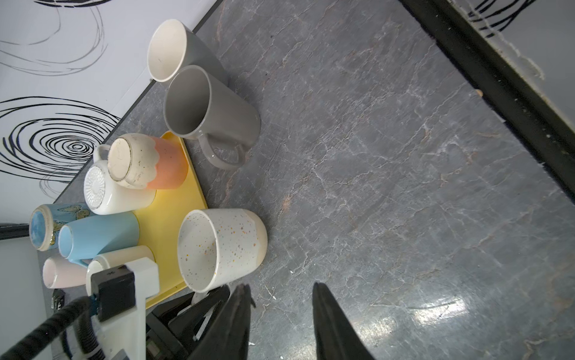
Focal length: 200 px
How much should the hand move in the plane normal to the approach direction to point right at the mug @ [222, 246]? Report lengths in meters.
0.065 left; 0.081 down
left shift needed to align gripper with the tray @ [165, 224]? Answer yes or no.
Yes
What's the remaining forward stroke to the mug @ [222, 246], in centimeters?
11.3
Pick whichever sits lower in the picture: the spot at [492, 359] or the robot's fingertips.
The spot at [492, 359]
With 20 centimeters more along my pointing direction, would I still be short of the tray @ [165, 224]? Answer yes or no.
Yes
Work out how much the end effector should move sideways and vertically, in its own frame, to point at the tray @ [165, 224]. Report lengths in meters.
0.230 left; 0.172 down
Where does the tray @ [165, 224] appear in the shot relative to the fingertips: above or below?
Above
